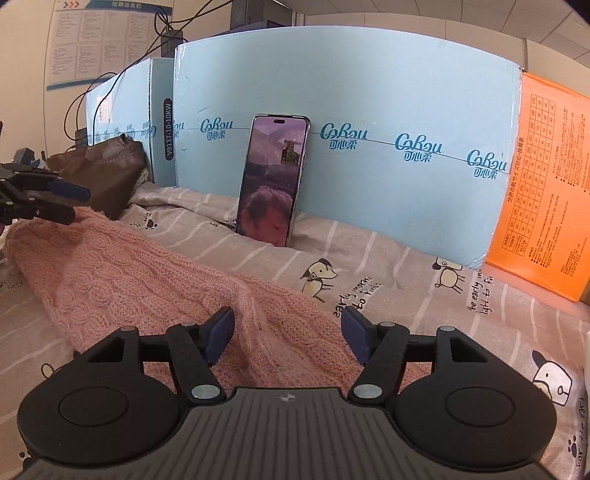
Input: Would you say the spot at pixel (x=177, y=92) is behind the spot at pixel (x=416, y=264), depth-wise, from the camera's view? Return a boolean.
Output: true
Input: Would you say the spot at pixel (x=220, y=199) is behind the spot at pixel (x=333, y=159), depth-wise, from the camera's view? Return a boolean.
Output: true
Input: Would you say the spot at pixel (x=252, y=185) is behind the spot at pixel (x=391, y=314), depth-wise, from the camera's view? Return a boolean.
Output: true
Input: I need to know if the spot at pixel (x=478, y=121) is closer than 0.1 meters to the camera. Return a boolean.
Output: false
